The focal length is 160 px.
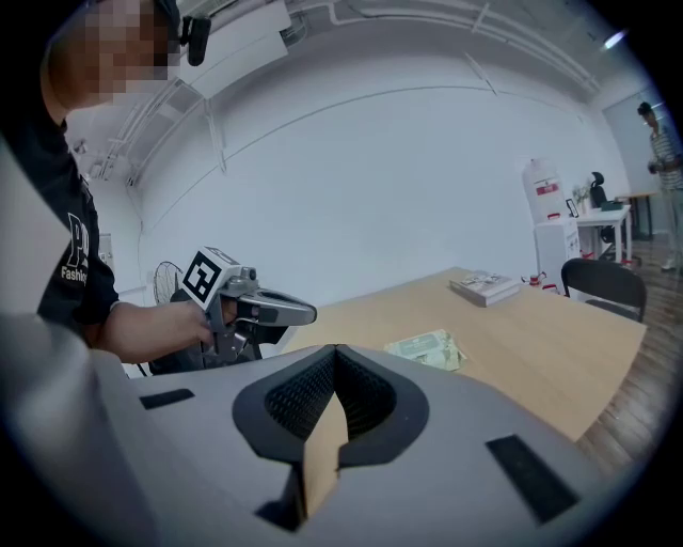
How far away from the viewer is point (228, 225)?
1.131m

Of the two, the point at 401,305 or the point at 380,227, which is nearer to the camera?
the point at 401,305

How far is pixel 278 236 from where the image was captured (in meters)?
1.084

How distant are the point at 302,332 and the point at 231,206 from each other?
1132mm

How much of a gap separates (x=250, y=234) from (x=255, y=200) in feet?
0.857

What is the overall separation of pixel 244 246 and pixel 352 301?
906 mm

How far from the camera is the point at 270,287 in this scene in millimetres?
1136

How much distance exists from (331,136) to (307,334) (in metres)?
1.275

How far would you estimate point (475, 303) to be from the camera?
47.8 centimetres

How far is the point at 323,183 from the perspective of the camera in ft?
3.280

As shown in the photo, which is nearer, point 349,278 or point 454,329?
point 454,329

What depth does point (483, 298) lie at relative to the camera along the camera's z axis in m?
0.437

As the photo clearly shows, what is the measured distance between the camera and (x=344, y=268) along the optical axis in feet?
3.447

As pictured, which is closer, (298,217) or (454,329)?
(454,329)

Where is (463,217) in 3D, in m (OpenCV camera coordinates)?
(0.839, -0.355, 0.913)

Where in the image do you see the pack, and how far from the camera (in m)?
(428,347), 0.303 m

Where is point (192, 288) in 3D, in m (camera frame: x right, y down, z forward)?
(-0.192, 0.025, 0.166)

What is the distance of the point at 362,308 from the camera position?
2.759 feet
